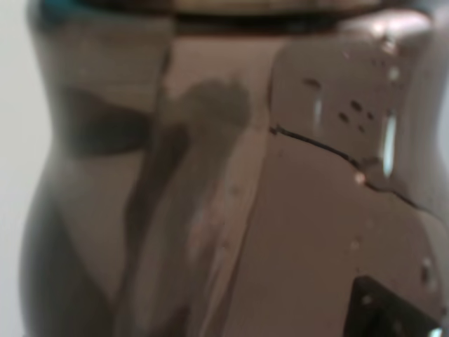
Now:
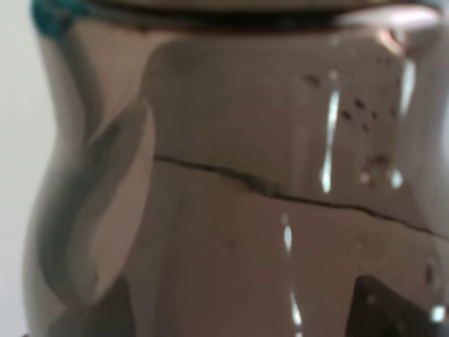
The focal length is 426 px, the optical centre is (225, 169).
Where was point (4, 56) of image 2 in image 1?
out of view
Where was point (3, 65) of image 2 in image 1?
out of view
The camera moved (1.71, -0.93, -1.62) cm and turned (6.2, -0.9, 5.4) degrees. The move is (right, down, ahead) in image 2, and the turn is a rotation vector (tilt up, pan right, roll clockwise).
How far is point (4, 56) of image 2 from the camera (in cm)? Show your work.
Match in image 1: out of view, so can't triangulate
Estimated depth ≈ 22.1 cm
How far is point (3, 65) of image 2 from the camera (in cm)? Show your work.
Match in image 1: out of view, so can't triangulate
Estimated depth ≈ 22.2 cm
